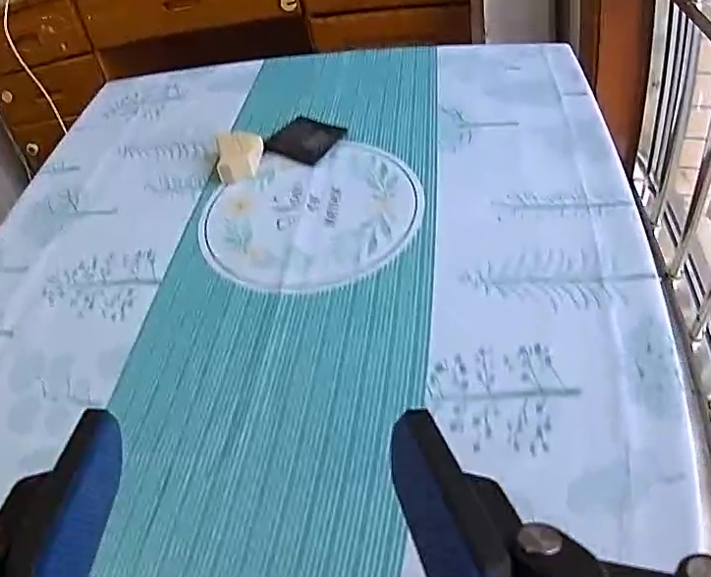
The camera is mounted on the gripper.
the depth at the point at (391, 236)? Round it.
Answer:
About 50cm.
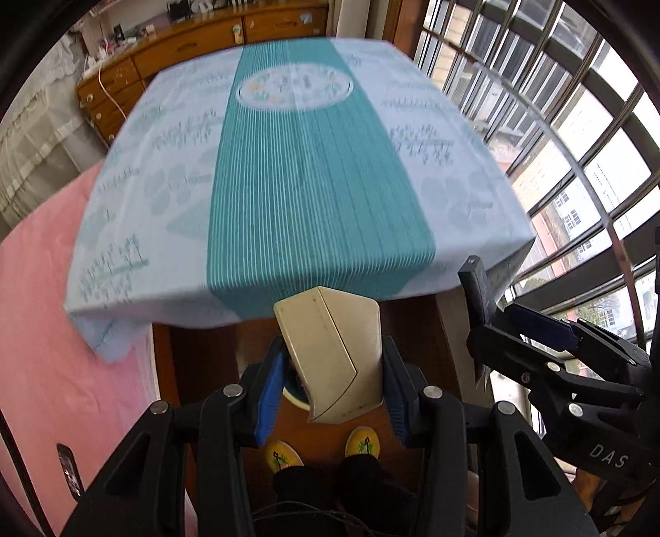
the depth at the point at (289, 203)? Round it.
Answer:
About 25cm.
